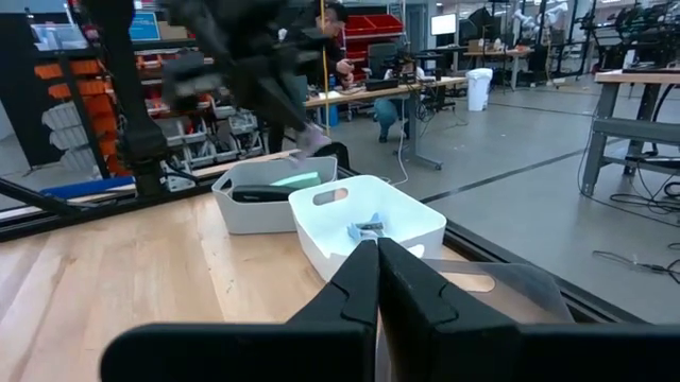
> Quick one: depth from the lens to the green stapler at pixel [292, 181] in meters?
about 0.61 metres
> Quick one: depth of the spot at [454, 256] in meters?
about 0.45 metres
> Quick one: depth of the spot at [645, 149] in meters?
about 2.29 metres
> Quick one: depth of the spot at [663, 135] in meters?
about 1.88 metres
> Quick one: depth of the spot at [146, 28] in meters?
about 1.90 metres
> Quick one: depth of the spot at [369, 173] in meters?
about 3.09 metres
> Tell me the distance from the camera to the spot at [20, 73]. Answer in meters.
about 3.32 metres
